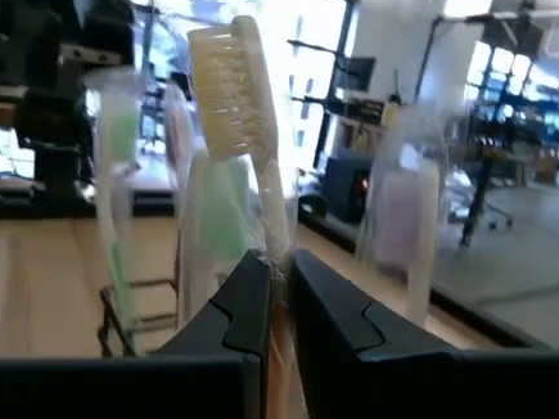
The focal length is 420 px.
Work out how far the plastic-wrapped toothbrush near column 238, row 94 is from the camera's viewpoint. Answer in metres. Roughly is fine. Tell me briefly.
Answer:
Roughly 0.1 m from the viewpoint.
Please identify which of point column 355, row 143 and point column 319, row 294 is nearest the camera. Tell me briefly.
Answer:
Point column 319, row 294 is the nearer one.
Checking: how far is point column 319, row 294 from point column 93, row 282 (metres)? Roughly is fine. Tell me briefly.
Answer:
~0.4 m
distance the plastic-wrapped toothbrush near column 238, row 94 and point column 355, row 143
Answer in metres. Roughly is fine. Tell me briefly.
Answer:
Estimated: 4.0 m.
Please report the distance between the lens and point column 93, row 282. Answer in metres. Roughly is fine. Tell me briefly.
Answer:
It's roughly 0.4 m from the lens.
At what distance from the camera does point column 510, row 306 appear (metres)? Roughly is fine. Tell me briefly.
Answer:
Maybe 2.6 m.
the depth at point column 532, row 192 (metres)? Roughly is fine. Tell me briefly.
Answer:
Somewhere near 4.2 m.
